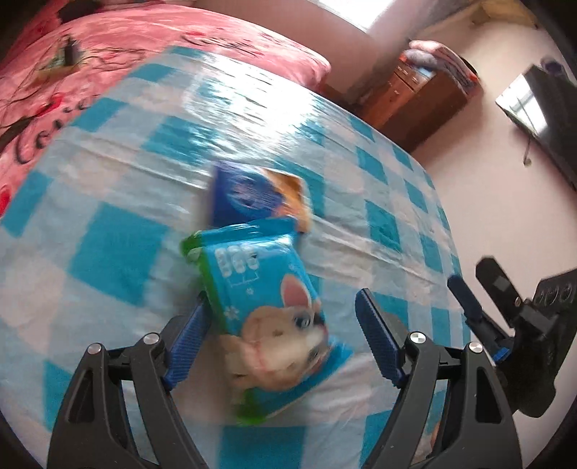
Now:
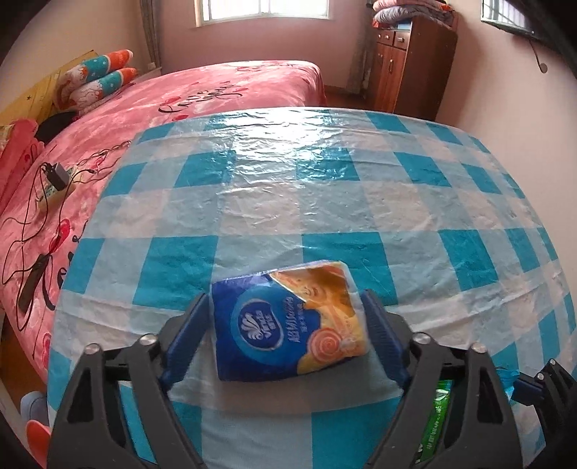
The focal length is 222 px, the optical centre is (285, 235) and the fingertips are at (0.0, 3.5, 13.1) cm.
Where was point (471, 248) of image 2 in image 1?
[386, 221]
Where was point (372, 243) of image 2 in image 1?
[318, 180]
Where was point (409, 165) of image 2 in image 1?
[363, 157]
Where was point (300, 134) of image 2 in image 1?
[292, 102]
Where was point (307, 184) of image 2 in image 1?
[287, 132]
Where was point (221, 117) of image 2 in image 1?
[240, 64]
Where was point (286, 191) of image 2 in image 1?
[273, 130]
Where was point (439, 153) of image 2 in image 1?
[390, 165]
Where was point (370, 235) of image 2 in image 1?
[317, 175]
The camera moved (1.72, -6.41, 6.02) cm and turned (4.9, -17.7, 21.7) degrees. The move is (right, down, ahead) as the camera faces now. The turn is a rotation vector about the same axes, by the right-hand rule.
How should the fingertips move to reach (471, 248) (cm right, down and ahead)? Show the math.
Match in image 1: (386, 221)
Lens distortion: too large to triangulate
Depth: about 13.9 cm
Right of the camera: about 15.9 cm
Down from the camera: about 1.0 cm
Offset = (right, down, depth) - fingertips = (15.9, 1.0, 13.9) - (0.0, 3.5, 13.1) = (15.9, -2.5, 0.8) cm
Between the fingers? no
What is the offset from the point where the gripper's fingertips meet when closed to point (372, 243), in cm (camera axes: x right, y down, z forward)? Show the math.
Match in image 1: (318, 180)
Lens distortion: small
Without the rotation = (318, 180) rotated by (-4.9, 17.7, -21.7) degrees = (369, 174)
Parallax in y = 174 - 243 = -69 px
Pixels from centre = 174 - 235 = -61 px
Depth = (focal length * move down - pixels from centre * move ahead) / parallax = (222 * (-6.41) - (-61) * 6.02) / (-69) = (-1423.02 - (-367.22)) / (-69) = -1055.8 / (-69) = 15.3 cm
Right of the camera: about 6.4 cm
Down from the camera: about 0.5 cm
Offset = (right, down, depth) - fingertips = (6.4, 0.5, 15.3) - (0.0, 3.5, 13.1) = (6.4, -3.0, 2.2) cm
Between the fingers? no
